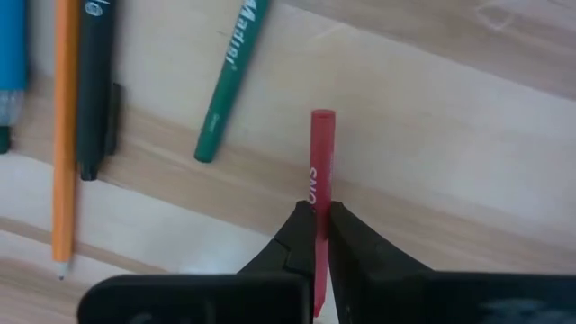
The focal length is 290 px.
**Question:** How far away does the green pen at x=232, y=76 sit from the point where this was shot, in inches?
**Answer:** Close to 4.2in.

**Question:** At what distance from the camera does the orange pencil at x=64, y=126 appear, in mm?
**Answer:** Approximately 118mm.

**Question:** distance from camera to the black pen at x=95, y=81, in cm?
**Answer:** I'd estimate 10.9cm.

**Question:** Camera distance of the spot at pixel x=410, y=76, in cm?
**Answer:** The spot at pixel x=410, y=76 sits about 10.6cm away.

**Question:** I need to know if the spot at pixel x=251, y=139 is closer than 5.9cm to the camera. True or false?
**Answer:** False.

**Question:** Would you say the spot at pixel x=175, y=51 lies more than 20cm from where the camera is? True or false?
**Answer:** False.

